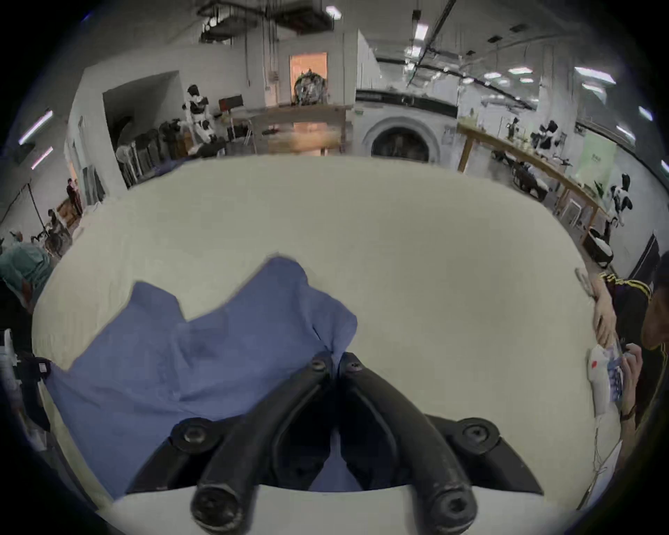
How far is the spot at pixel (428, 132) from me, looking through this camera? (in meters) 0.841 meters
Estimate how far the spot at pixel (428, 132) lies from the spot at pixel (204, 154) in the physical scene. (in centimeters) 342.4 centimeters
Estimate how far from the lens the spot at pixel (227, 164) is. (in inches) 25.3 inches
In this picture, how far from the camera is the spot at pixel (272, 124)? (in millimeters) 1124 millimeters
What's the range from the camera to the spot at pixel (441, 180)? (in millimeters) 508 millimeters
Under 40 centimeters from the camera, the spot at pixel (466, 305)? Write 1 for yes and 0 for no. 1
